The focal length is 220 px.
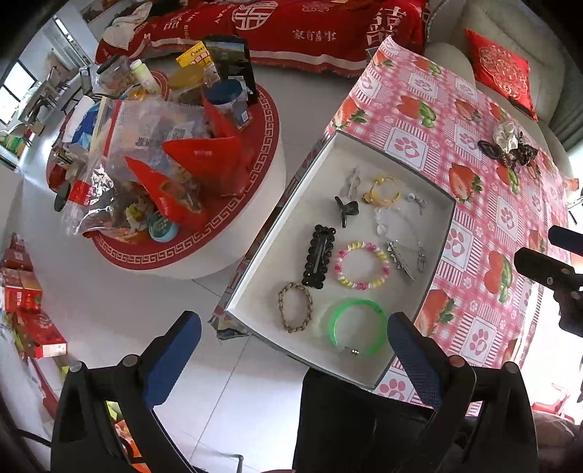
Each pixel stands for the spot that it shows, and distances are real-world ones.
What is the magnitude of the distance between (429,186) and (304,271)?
0.718 feet

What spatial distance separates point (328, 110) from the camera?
970 millimetres

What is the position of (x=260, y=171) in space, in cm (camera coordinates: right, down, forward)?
(-8.3, -19.1, 53.3)

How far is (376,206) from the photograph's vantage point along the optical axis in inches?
11.46

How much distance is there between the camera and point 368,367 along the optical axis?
0.812ft

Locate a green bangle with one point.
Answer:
[359, 331]

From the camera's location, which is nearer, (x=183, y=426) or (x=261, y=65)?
(x=183, y=426)

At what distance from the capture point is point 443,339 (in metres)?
0.257

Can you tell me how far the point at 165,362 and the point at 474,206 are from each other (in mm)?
443

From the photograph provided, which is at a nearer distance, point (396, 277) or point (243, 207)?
point (396, 277)

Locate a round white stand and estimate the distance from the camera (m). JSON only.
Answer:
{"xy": [218, 250], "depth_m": 0.585}

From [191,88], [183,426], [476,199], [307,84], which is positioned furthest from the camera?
[307,84]

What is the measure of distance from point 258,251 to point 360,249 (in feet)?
0.425

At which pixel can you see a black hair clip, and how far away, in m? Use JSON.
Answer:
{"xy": [320, 256], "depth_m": 0.275}

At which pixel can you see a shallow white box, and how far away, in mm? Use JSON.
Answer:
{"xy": [276, 233], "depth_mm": 286}

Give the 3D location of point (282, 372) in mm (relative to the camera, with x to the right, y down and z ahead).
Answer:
(-43, 471, 761)

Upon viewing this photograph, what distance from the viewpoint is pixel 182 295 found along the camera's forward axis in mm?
833

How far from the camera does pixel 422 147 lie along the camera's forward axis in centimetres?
31.7

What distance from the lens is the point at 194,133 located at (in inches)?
17.35

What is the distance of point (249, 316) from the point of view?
0.888 feet

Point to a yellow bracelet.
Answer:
[383, 189]

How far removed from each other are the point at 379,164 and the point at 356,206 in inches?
3.28

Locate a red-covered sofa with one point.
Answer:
(291, 28)
